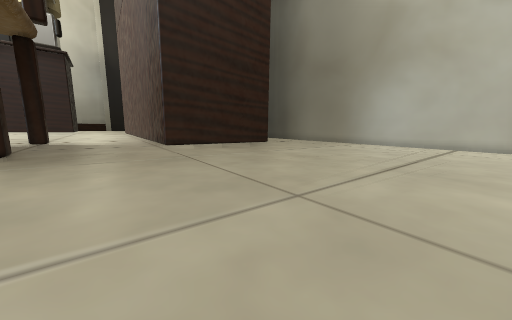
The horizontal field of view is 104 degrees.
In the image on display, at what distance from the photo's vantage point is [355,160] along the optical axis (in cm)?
51.6

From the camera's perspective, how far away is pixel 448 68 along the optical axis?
0.825 m

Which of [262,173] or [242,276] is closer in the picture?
[242,276]

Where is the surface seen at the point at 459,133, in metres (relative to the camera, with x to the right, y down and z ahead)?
(0.830, -0.108, 0.815)

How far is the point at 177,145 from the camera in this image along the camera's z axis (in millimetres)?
870

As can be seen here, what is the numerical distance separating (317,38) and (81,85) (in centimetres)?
378.8

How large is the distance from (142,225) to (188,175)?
17.1 centimetres

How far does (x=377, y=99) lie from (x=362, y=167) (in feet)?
2.683

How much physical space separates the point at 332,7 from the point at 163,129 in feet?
3.966

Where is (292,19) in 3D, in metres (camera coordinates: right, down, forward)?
(0.263, -1.014, 1.442)

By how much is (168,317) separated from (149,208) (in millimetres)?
129

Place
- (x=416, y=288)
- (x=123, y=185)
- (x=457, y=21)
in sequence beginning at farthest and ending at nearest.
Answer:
(x=457, y=21)
(x=123, y=185)
(x=416, y=288)

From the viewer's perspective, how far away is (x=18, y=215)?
172mm

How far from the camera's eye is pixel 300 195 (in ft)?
0.774

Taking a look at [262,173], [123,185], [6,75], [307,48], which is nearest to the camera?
[123,185]

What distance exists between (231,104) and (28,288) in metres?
0.983

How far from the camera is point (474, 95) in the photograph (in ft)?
2.538

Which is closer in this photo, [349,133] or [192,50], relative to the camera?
[192,50]

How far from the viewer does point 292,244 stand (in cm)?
13.5

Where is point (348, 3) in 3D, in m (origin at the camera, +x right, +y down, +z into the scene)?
(0.519, -0.878, 1.121)

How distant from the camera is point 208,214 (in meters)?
0.180

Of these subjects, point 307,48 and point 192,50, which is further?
point 307,48

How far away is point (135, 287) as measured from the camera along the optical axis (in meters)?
0.097
